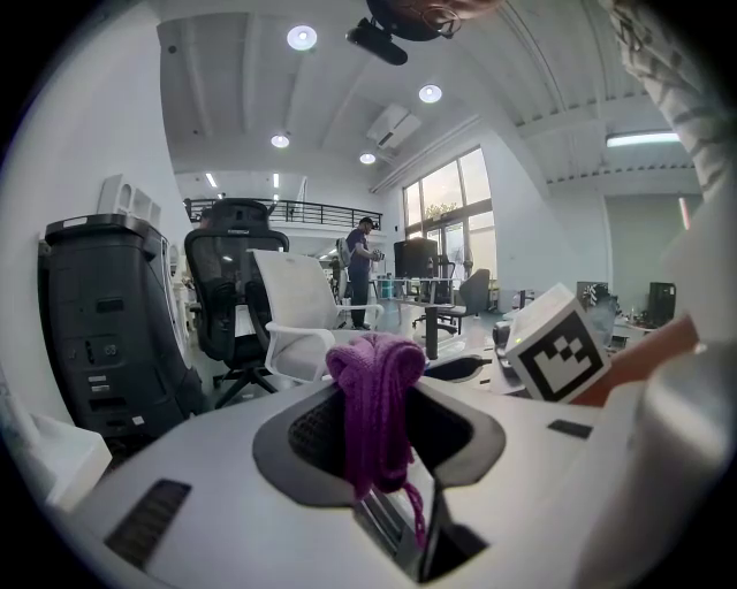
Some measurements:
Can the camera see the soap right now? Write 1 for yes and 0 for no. 0
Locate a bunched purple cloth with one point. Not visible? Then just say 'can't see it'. <373, 392>
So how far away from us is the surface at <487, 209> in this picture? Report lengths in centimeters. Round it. 358
